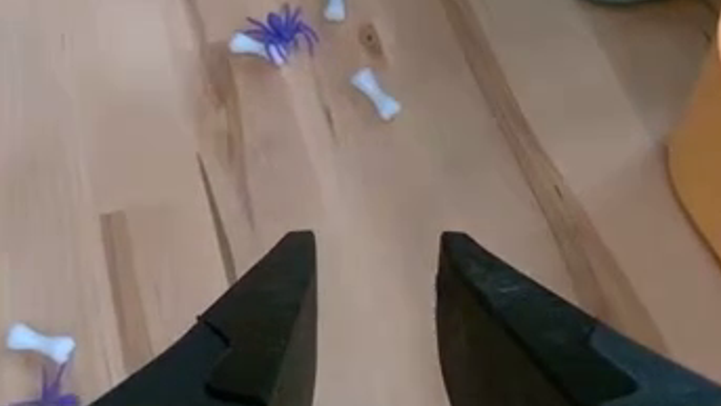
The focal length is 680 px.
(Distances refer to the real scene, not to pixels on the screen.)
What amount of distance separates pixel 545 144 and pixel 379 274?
0.279ft

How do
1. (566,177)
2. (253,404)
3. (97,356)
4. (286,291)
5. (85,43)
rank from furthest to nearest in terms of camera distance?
(85,43)
(566,177)
(97,356)
(286,291)
(253,404)

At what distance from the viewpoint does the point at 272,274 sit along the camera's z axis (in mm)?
89

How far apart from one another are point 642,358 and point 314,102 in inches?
8.86

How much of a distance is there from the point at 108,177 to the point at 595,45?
0.690ft

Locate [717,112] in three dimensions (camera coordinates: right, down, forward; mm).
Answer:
(107, -27, 209)

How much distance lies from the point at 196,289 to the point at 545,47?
0.174 m

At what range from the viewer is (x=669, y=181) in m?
0.270

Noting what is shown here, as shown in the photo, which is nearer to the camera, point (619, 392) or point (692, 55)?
point (619, 392)

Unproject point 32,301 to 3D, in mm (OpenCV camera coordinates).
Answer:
(-124, 37, 254)

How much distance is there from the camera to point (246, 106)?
282 mm

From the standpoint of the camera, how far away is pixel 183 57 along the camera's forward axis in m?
0.291

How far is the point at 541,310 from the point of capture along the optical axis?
3.18 inches

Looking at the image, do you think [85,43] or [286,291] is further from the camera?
[85,43]

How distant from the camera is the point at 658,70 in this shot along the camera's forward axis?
286 mm

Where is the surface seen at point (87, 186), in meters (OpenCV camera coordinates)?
(-0.110, -0.007, 0.270)

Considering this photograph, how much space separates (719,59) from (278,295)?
0.562 feet

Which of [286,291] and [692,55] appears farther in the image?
[692,55]

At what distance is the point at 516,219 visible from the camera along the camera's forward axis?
26.5 cm

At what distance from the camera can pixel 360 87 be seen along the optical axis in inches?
11.19

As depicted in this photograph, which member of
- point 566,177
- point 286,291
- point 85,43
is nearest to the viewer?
point 286,291

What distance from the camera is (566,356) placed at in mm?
70

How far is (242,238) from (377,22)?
0.366 feet
